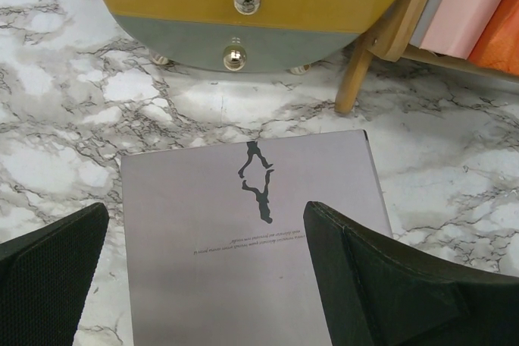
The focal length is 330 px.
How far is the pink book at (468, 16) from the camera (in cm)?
21.1
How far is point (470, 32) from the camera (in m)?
0.219
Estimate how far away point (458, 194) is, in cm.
35.3
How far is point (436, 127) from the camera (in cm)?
37.1
